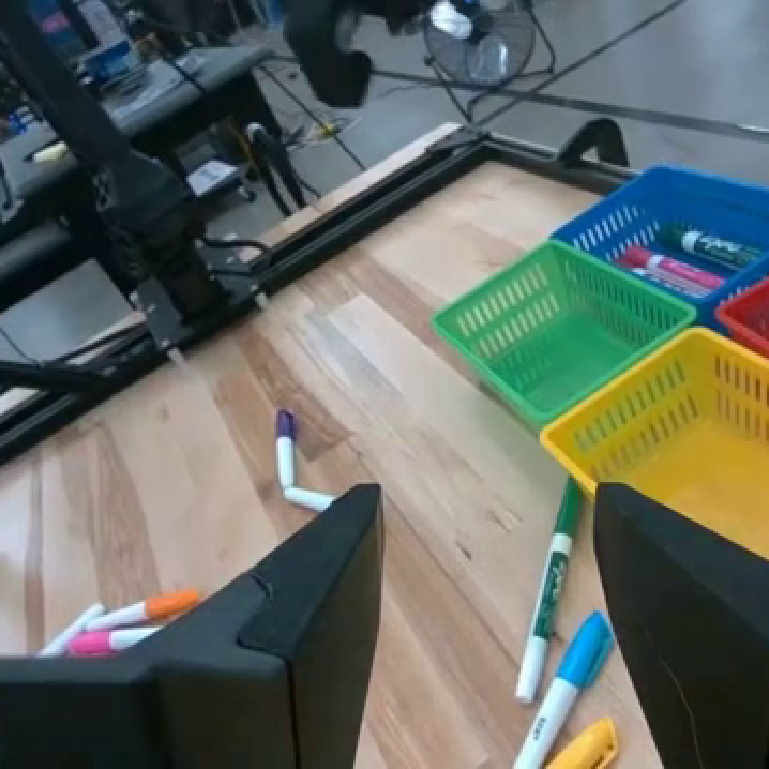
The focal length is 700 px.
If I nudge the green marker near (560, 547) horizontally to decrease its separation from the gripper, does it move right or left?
left
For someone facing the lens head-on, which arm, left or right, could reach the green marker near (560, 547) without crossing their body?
left
